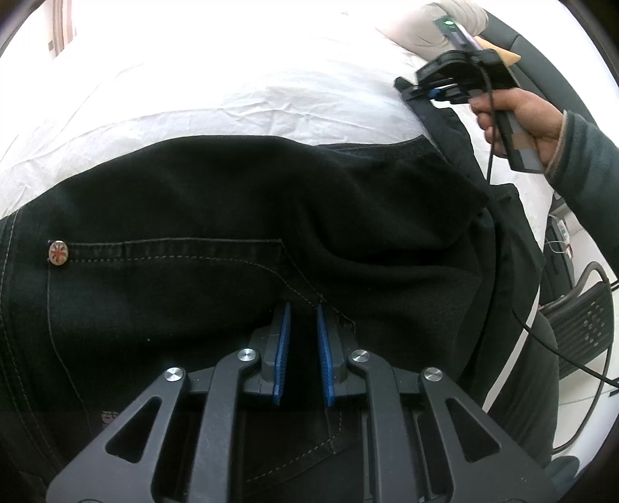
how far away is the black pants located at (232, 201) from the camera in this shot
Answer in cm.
Maybe 11.4 cm.
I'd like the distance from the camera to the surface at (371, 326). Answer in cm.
Somewhere near 13.2 cm.
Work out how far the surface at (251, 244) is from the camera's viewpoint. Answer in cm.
The surface at (251, 244) sits about 11.3 cm away.
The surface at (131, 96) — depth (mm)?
The camera is 149 mm from the surface at (131, 96).
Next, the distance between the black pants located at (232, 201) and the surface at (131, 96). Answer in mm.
Close to 192 mm.
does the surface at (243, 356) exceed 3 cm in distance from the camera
Yes
